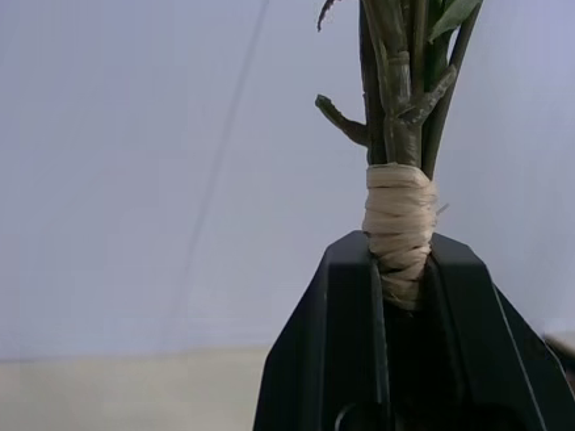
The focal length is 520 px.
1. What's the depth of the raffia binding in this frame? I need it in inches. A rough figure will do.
approximately 3 in
